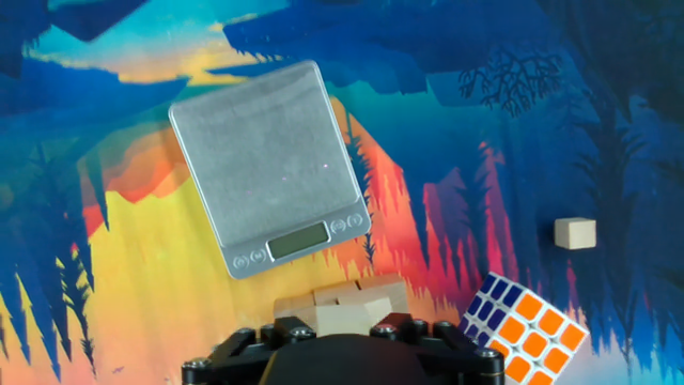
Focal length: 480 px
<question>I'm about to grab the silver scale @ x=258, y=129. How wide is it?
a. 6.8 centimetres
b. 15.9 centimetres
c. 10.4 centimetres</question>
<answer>c</answer>
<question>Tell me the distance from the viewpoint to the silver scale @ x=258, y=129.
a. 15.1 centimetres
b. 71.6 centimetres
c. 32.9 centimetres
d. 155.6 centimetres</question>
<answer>c</answer>
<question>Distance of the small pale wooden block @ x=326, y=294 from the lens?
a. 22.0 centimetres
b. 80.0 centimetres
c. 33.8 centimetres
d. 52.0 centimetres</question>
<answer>c</answer>
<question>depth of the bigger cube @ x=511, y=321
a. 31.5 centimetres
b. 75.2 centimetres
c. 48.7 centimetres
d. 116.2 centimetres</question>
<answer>a</answer>
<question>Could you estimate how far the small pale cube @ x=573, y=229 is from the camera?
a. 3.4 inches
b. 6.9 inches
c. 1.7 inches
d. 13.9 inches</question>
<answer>d</answer>
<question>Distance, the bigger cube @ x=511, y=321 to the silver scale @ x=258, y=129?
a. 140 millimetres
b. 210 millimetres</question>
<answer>b</answer>
